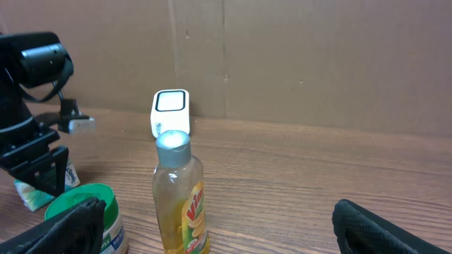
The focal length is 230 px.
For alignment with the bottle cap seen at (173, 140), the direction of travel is left.
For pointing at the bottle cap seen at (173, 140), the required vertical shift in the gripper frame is down.
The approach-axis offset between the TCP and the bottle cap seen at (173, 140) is 110 millimeters.
